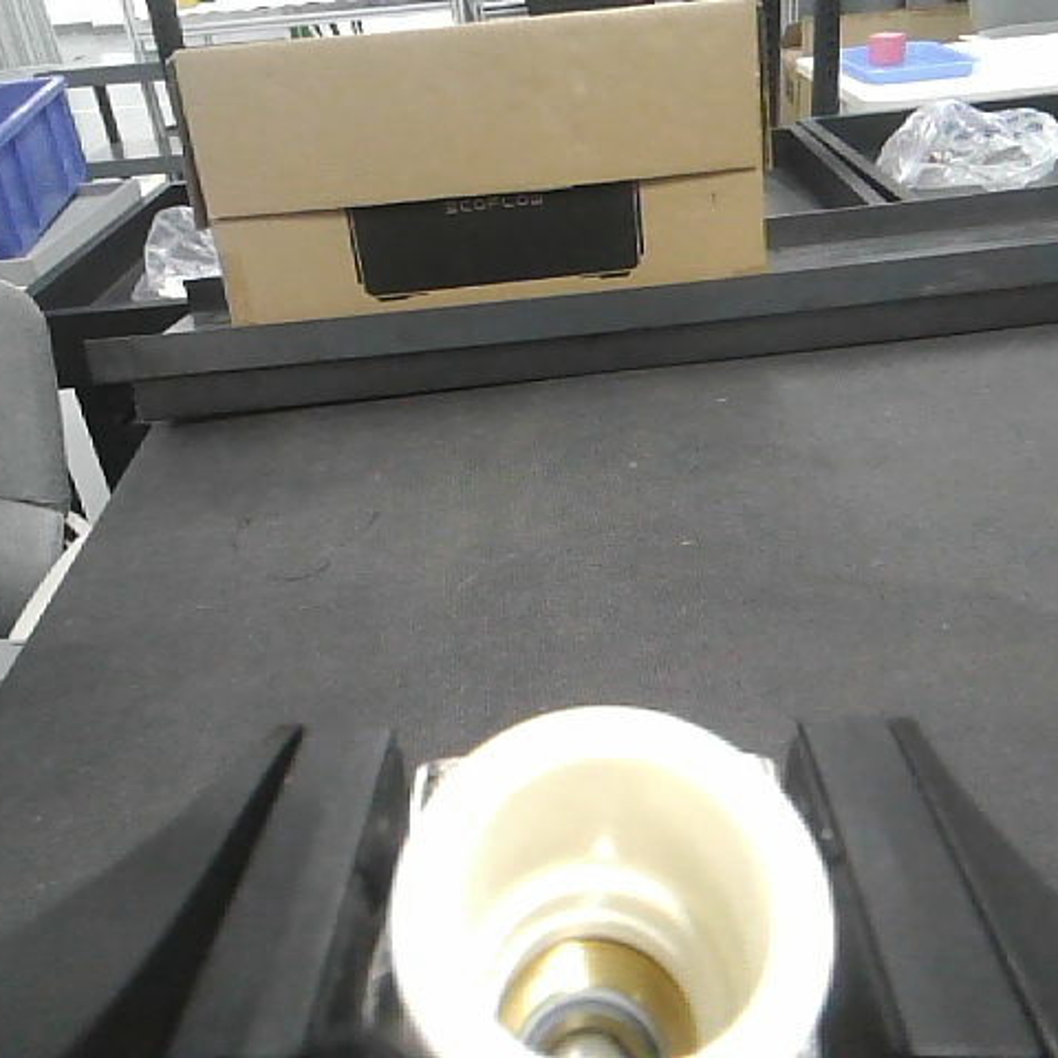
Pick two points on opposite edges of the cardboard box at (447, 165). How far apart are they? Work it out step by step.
True span ≈ 45.4 cm
Endpoints: (202, 189), (763, 135)
Apparent span = √((763 - 202)² + (189 - 135)²) = 564 px
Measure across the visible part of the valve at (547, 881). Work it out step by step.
True span ≈ 3.5 cm
Endpoints: (393, 881), (829, 881)
Apparent span = 829 - 393 = 436 px
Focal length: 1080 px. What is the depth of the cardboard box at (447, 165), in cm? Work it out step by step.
Depth = focal length × true span / apparent span = 1080 × 45.4 / 564 = 86.9 cm
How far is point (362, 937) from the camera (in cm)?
8.6
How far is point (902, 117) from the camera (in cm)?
188.1
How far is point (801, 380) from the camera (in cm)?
91.8
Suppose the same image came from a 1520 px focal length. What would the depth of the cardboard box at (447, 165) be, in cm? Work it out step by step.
Depth = focal length × true span / apparent span = 1520 × 45.4 / 564 = 122.4 cm
